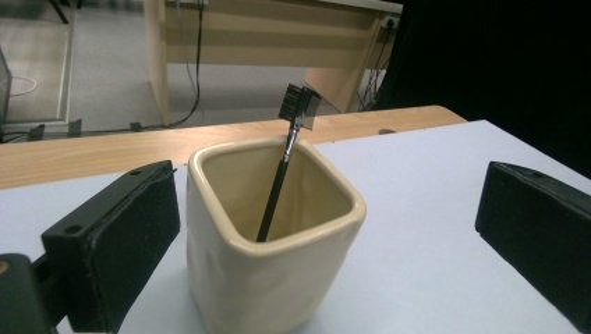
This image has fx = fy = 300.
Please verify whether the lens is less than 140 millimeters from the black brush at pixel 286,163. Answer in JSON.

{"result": false}

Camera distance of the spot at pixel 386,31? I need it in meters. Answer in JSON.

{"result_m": 1.795}

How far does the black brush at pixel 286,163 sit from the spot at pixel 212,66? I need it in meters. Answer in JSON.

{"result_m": 2.375}

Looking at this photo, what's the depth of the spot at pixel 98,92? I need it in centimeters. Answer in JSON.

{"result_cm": 175.9}

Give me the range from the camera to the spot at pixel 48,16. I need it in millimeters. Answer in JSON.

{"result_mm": 2533}

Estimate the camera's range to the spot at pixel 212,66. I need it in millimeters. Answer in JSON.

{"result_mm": 2343}

